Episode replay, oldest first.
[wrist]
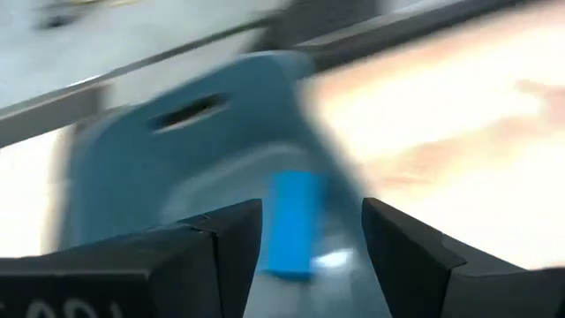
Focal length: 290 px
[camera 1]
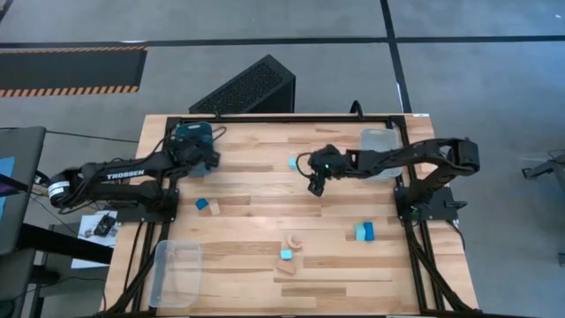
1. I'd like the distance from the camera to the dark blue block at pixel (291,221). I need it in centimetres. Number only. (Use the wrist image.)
17.8
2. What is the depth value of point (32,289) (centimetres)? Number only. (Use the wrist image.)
3.6
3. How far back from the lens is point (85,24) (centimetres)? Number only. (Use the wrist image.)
194.8
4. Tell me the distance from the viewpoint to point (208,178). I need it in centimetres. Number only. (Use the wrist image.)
23.0
